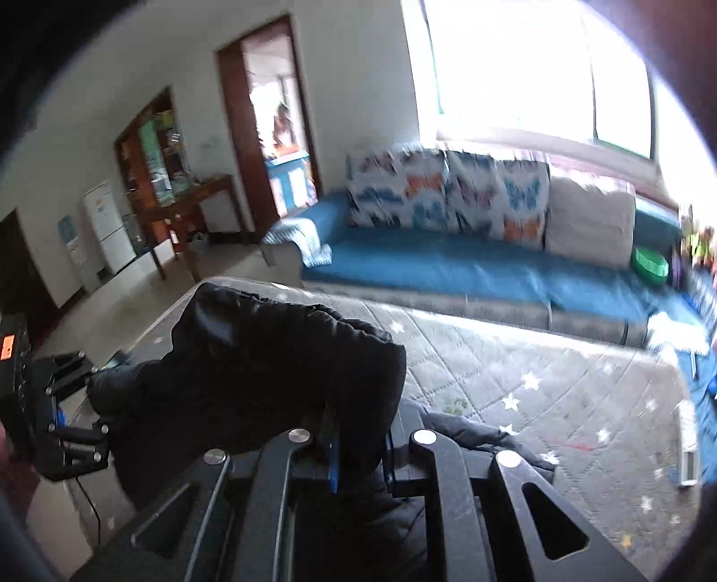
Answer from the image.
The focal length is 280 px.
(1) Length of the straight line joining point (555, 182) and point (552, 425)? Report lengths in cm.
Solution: 140.0 cm
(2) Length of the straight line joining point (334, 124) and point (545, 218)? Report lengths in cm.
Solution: 139.7 cm
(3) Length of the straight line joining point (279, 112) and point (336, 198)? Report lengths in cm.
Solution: 228.6 cm
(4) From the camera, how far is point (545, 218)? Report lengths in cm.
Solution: 116.4 cm
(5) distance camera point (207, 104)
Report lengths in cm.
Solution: 160.1 cm
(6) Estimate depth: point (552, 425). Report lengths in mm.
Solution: 225 mm
